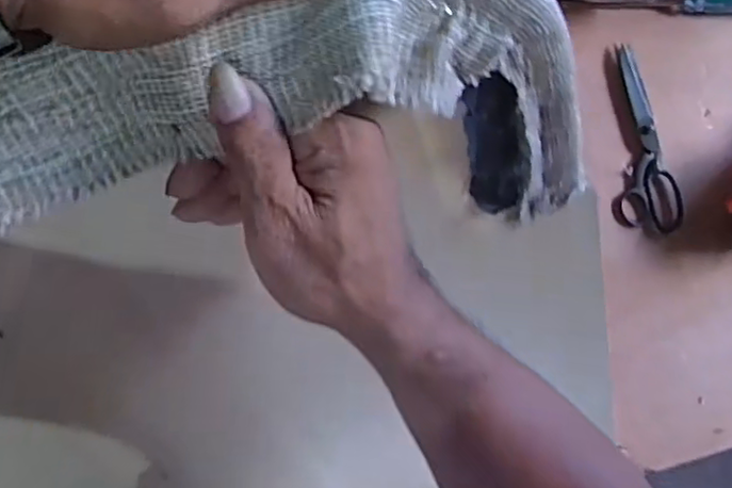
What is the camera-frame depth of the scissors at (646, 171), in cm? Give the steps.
Opposite edges: (628, 47), (625, 227)
True span parallel to the image plane ≈ 18.4 cm
Apparent span = √((628 − 625)² + (227 − 47)²) = 180 px
Focal length ≈ 670 px
Distance from the camera = focal length × true span ÷ apparent span = 670 × 18.4 ÷ 180 = 68.5 cm
